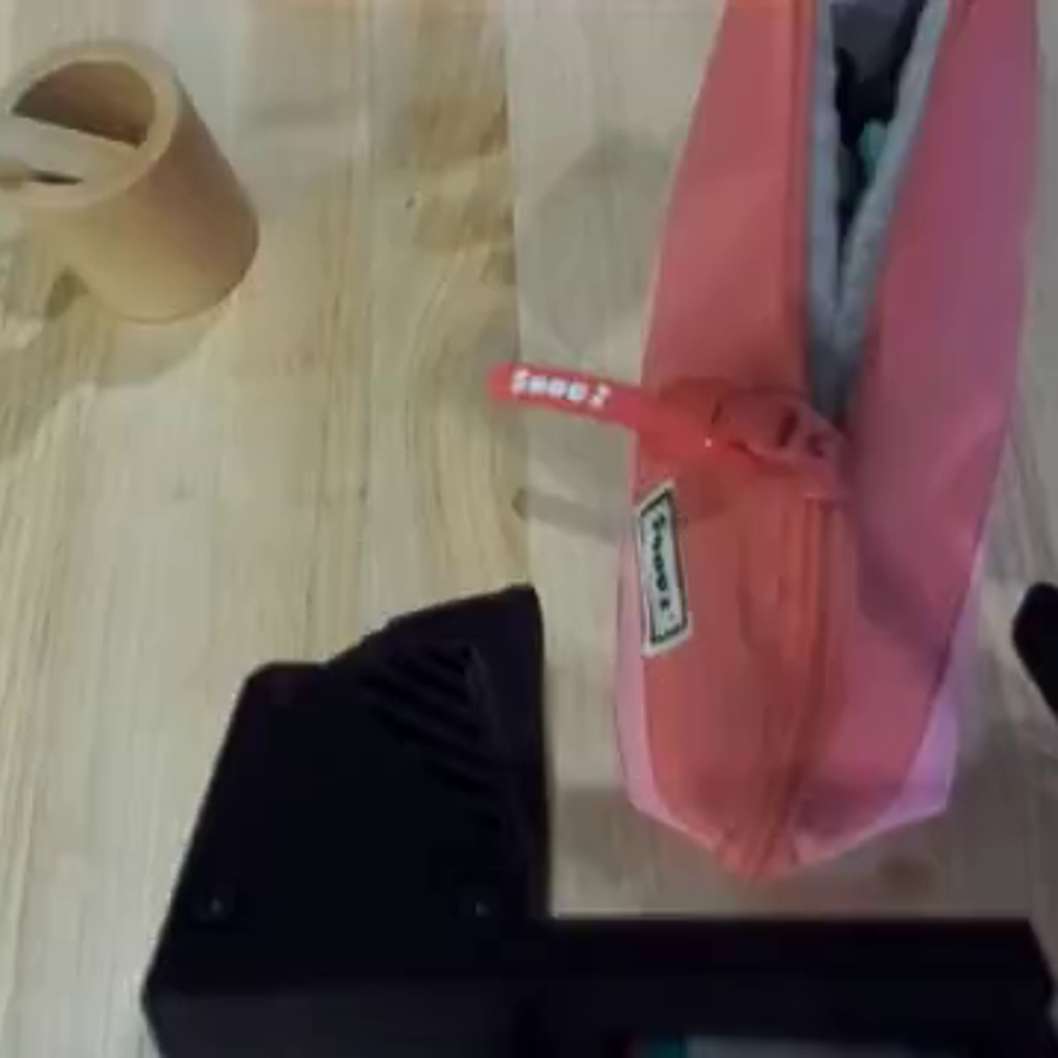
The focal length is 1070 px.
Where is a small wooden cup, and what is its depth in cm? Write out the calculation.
Location: (151, 230)
Endpoints: (40, 234), (208, 132)
Size in pixels = sqrt((208 - 40)**2 + (234 - 132)**2) = 197 px
Physical size ~ 5.5 cm
Distance from the camera = focal length * physical size / size in pixels = 1070 * 5.5 / 197 = 29.9 cm
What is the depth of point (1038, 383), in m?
0.294
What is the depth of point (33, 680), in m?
0.299
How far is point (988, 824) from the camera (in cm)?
25.4
